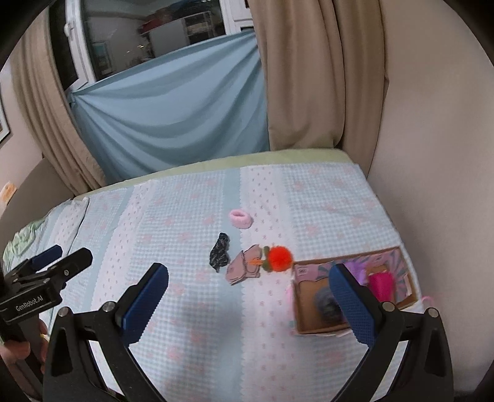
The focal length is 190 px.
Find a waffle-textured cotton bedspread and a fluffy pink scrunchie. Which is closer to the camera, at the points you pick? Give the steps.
Waffle-textured cotton bedspread: pixel (198, 309), depth ≈ 47.0 cm
Fluffy pink scrunchie: pixel (241, 218), depth ≈ 61.2 cm
Comparison: 47.0 < 61.2
Answer: waffle-textured cotton bedspread
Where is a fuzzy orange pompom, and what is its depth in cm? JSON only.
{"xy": [279, 255], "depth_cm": 49.8}
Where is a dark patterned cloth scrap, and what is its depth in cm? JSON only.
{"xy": [219, 253], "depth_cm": 56.7}
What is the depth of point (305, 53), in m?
0.556
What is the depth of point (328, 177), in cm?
74.0
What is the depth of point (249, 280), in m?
0.515
